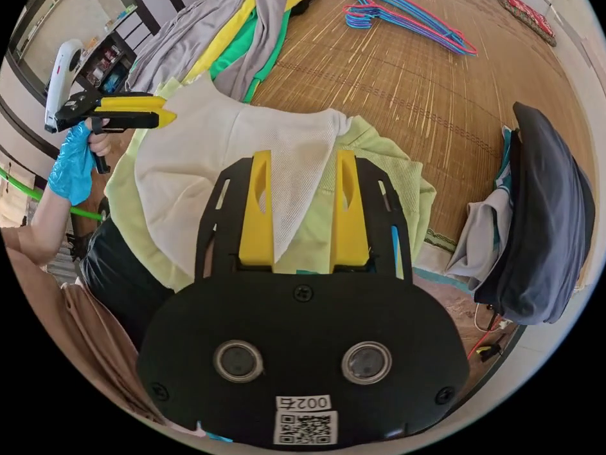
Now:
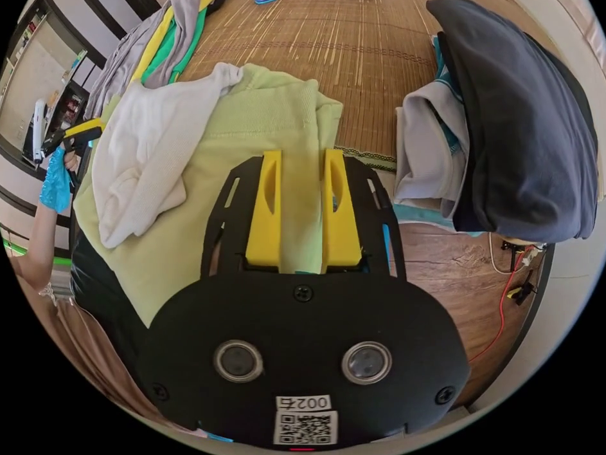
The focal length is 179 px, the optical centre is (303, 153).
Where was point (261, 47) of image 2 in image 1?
[360, 89]
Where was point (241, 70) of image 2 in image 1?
[349, 121]
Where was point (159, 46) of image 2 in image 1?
[234, 37]
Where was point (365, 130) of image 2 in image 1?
[442, 215]
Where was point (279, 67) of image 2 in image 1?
[380, 125]
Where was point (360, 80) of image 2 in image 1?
[447, 163]
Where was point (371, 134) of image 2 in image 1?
[445, 218]
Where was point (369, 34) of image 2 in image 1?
[458, 110]
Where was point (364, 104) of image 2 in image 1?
[446, 189]
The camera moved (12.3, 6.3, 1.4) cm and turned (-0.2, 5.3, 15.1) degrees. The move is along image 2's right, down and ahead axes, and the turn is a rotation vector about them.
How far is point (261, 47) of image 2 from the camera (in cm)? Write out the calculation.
Same point in image 1: (360, 89)
Lens distortion: too large to triangulate
Estimated depth: about 30.6 cm
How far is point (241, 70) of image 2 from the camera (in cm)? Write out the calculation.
Same point in image 1: (349, 121)
Lens distortion: too large to triangulate
Estimated depth: about 23.6 cm
